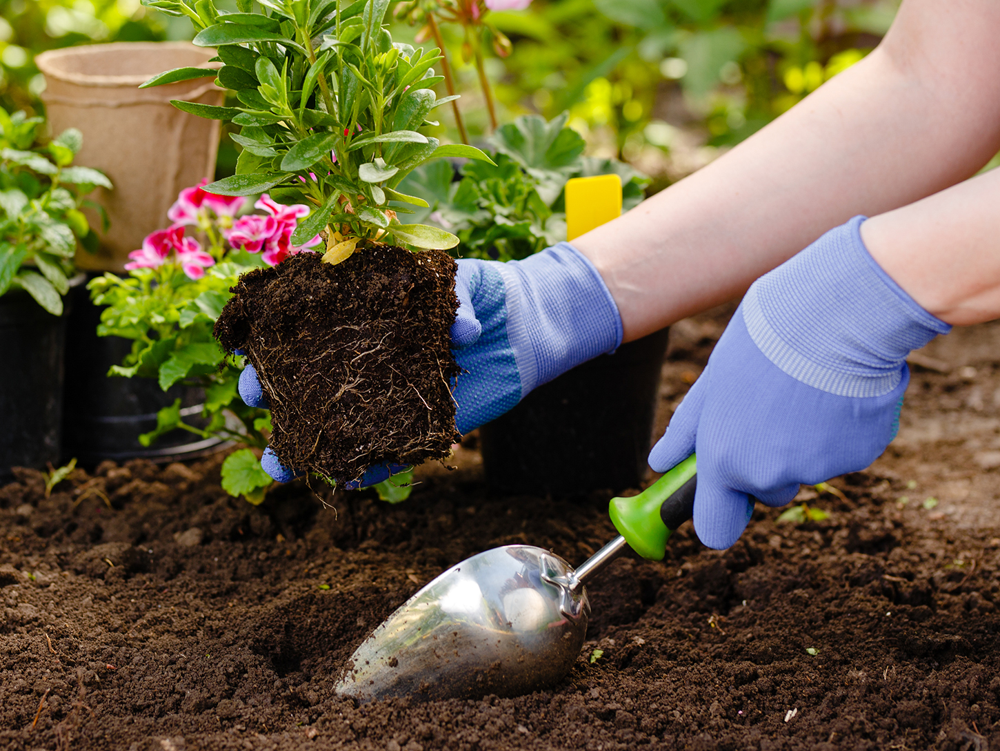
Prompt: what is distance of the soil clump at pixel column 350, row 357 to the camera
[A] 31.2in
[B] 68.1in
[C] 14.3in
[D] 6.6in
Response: A

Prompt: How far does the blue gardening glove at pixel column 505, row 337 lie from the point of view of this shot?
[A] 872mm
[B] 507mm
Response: A

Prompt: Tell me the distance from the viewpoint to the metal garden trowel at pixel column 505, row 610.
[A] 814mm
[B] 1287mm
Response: A

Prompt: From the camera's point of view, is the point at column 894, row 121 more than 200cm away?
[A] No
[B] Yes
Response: A

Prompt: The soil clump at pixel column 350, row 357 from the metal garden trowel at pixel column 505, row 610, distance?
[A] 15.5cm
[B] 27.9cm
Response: A

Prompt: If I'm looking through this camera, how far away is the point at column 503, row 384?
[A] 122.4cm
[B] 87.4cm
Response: B

